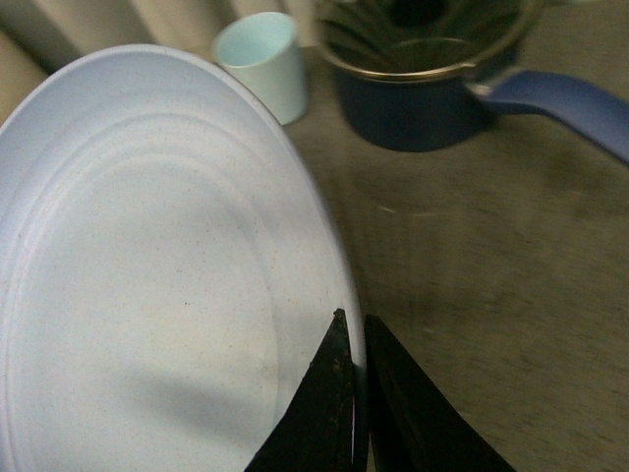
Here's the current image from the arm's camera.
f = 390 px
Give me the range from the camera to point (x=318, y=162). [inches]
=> 14.4 inches
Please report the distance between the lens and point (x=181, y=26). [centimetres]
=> 42.5 centimetres
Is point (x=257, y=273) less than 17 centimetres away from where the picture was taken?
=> yes
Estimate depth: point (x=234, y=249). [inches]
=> 5.0 inches
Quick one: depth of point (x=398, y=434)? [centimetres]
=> 6.7 centimetres
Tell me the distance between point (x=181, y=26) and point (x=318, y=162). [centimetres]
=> 22.9 centimetres
